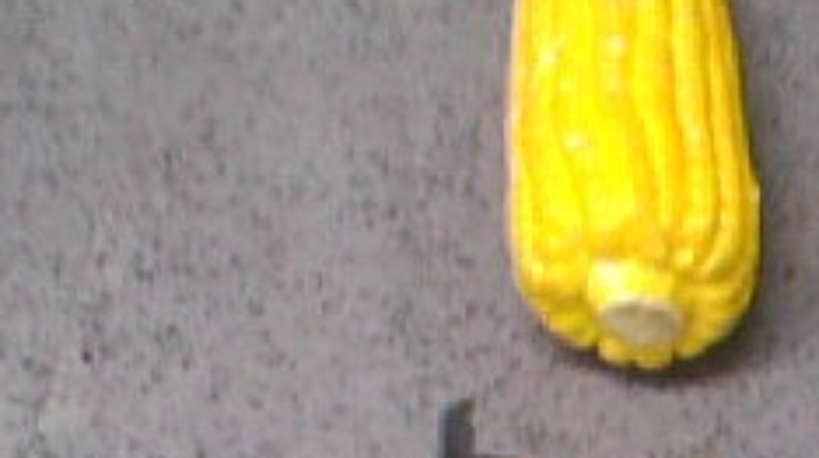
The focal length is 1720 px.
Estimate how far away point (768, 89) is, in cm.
41.8
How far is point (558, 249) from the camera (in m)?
0.34
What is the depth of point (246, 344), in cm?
36.8
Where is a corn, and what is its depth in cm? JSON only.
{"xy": [631, 148], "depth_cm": 34.0}
